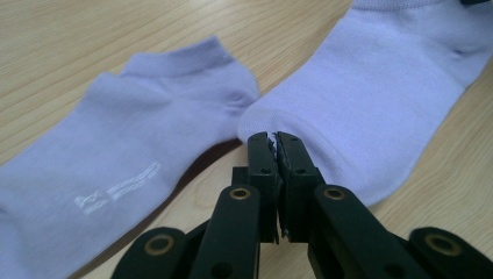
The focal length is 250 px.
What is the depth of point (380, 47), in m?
0.156
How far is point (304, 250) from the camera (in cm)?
12.7
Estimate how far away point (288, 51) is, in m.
0.181
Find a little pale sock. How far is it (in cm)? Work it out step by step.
Position in the image: (366, 99)
Edge pixels: (324, 42), (440, 123)
Size in the image = sqrt((440 - 324)^2 + (123 - 42)^2) = 141 px
Real size ≈ 8.3 cm
Depth = focal length * real size / size in the image = 250 * 8.3 / 141 = 14.7 cm
